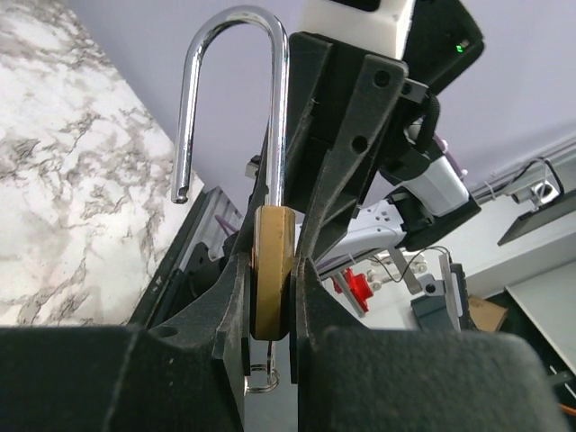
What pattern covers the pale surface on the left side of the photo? It has a marble pattern of irregular grey-brown veins on white.
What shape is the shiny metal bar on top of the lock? It is shaped like an upside-down U or a hook, with one leg longer than the other.
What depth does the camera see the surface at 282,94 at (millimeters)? 130 millimetres
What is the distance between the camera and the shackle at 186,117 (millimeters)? 139 millimetres
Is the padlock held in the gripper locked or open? The padlock is open, with one end of its metal loop free.
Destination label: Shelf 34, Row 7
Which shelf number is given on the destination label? Shelf 34
